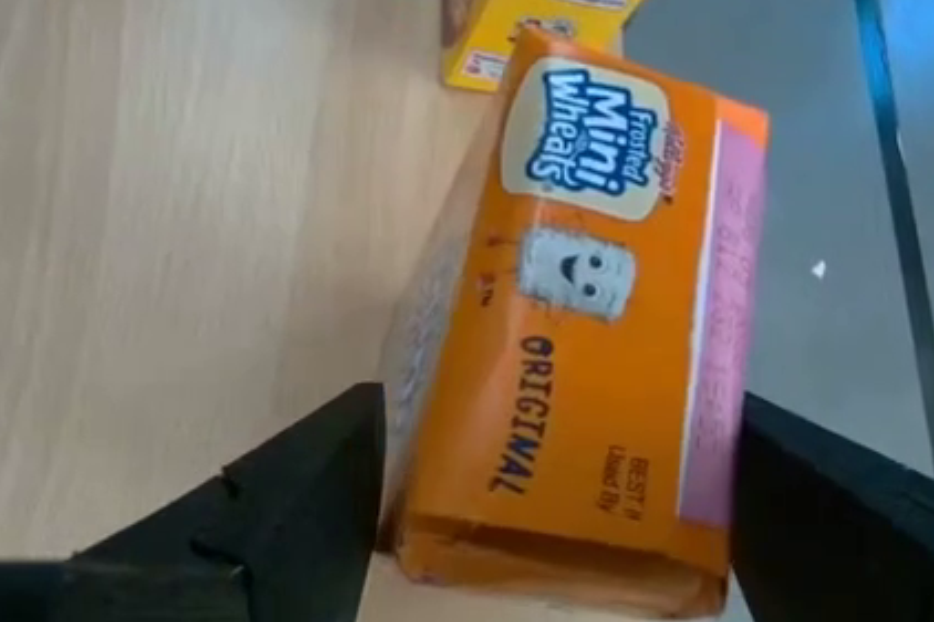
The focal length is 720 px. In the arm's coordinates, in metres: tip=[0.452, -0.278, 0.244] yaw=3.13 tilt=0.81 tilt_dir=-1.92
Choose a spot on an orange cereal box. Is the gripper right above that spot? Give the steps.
Orange cereal box: at (589, 330)
Going straight down, the gripper lands at: (549, 406)
Error right in the picture ≈ -0.007 m (as if seen from straight overhead; perspective puts the point's pixel right of the landing spot)
Error up in the picture ≈ 0.003 m
Picture right, in the arm's axes = (cos(yaw), sin(yaw)) = (cos(3.13), sin(3.13)) = (-1.000, 0.012)
Picture up, in the arm's axes = (-sin(yaw), cos(yaw)) = (-0.012, -1.000)
Move = error right · picture right + error up · picture up = -0.007 · (-1.000, 0.012) + 0.003 · (-0.012, -1.000) = (0.007, -0.003) m
New position = tip + move = (0.452, -0.278) + (0.007, -0.003) = (0.459, -0.281) m
Distance to move = √(0.007² + (-0.003)²) = 0.008 m
Lined up (within 0.02 m)? 0.008 < 0.02, so yes
